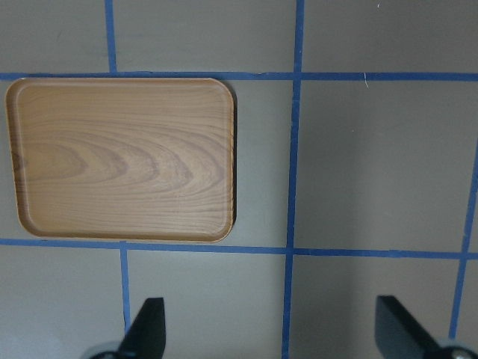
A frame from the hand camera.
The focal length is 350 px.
Prompt: Still short of the wooden tray at (118,157) after the jaws advance 23 in straight ahead? Return a boolean.
Response: False

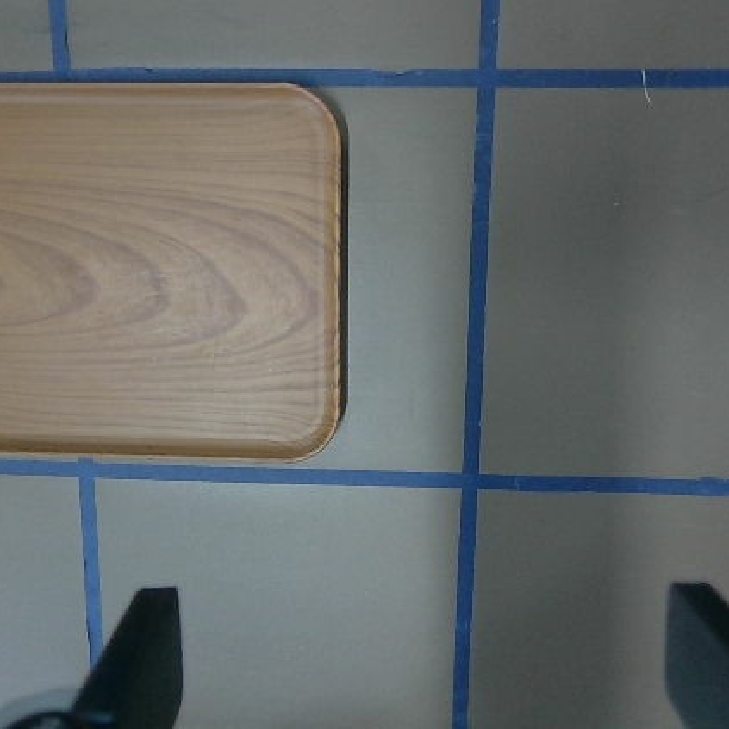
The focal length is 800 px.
Prompt: Still short of the wooden tray at (78,267) after the jaws advance 30 in straight ahead? Return a boolean.
Response: False

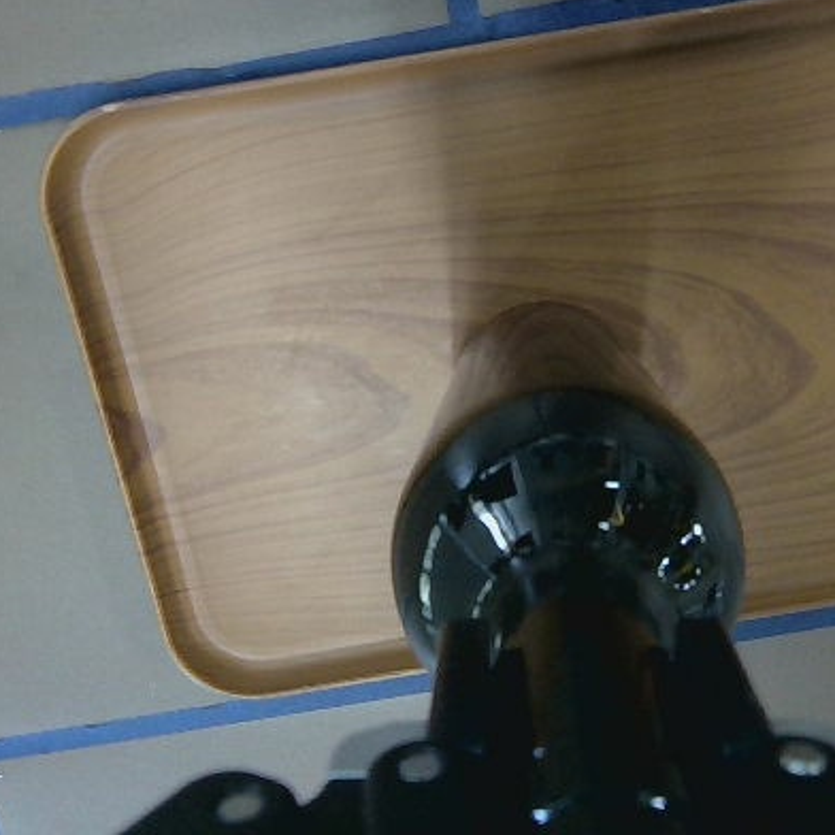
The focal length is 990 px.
Prompt: Still short of the wooden tray at (742,179) after the jaws advance 10 in straight ahead? Return a boolean.
Response: False

